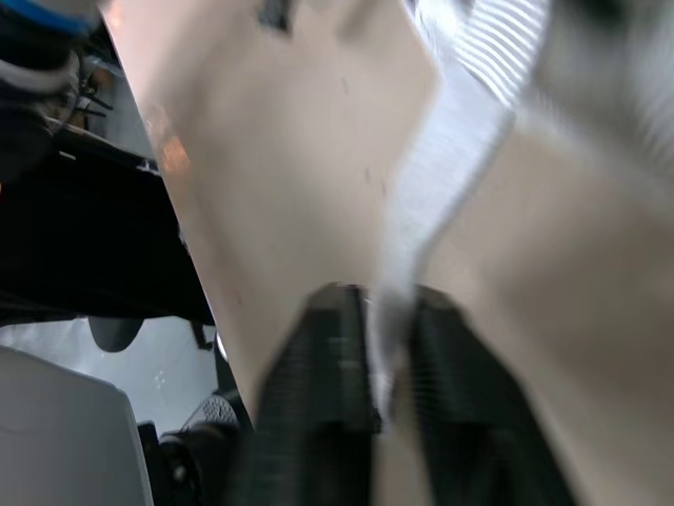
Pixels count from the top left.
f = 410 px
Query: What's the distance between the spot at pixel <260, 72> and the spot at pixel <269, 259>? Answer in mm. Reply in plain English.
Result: The distance from the spot at pixel <260, 72> to the spot at pixel <269, 259> is 100 mm.
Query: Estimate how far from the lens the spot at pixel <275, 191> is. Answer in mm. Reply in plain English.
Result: From where the picture was taken, the spot at pixel <275, 191> is about 187 mm away.
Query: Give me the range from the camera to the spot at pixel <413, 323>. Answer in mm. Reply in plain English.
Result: Measured from the camera, the spot at pixel <413, 323> is 76 mm away.
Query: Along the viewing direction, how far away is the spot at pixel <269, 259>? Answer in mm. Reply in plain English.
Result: The camera depth at the spot at pixel <269, 259> is 181 mm.
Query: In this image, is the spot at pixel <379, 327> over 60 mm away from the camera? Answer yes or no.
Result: yes
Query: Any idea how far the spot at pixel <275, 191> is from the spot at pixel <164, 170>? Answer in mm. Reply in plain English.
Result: In the real scene, the spot at pixel <275, 191> and the spot at pixel <164, 170> are separated by 116 mm, point to point.
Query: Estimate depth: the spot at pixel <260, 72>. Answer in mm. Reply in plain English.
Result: The spot at pixel <260, 72> appears at a camera distance of 210 mm.
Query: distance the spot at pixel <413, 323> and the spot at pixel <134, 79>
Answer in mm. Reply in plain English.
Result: The direct distance between the spot at pixel <413, 323> and the spot at pixel <134, 79> works out to 339 mm.
